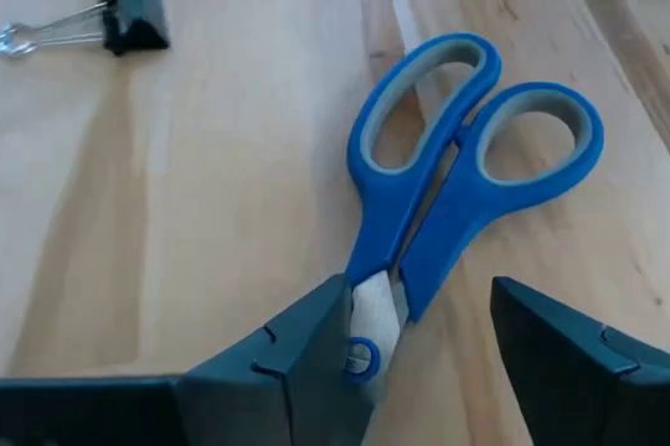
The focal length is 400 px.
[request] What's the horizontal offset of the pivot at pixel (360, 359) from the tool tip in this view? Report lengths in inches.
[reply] Best guess: 0.7 inches left.
